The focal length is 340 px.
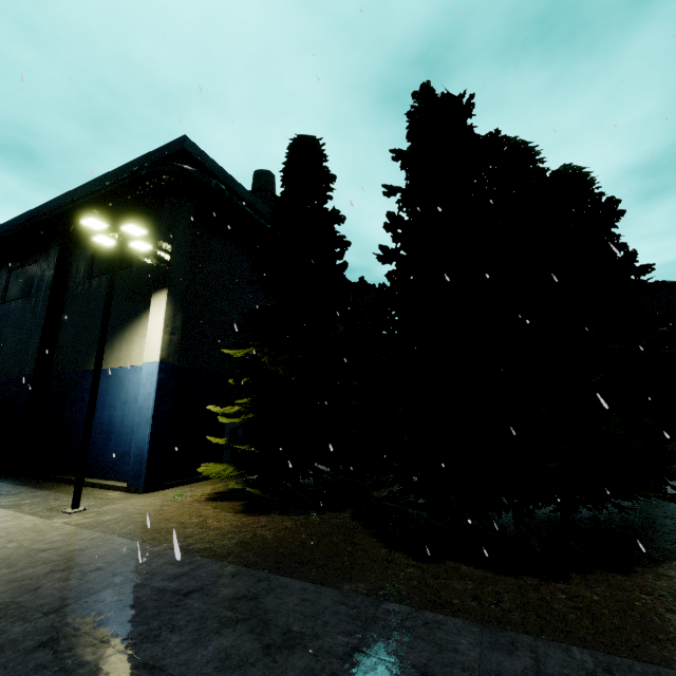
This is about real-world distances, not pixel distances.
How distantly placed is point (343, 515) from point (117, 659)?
705 centimetres

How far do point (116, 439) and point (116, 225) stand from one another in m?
11.7

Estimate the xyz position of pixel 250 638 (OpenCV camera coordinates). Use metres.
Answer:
(-1.13, 3.90, 4.39)

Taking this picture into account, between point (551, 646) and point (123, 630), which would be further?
point (123, 630)

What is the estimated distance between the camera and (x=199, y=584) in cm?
579

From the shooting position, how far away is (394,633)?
450 centimetres

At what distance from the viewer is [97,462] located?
15430 millimetres

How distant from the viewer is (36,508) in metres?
11.2

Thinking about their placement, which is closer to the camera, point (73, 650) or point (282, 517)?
point (73, 650)

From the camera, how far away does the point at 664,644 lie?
14.8 feet

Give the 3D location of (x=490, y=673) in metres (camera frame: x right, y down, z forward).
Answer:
(1.72, 3.77, 3.80)

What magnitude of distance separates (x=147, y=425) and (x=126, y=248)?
10114mm

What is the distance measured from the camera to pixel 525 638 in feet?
14.4

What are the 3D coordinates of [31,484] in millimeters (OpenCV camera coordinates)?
(-13702, 6533, 15094)

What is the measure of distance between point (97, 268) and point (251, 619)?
20.4m

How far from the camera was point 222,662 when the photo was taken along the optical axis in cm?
396

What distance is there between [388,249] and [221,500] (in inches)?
421

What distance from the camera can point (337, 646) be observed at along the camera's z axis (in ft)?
13.9

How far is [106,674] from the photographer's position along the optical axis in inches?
149

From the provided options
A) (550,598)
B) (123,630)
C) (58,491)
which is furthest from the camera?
(58,491)

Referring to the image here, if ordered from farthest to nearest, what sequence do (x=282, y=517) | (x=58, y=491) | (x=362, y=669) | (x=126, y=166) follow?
(x=126, y=166) > (x=58, y=491) > (x=282, y=517) > (x=362, y=669)

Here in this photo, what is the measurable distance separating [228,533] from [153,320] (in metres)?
10.1

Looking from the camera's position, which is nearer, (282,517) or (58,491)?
(282,517)
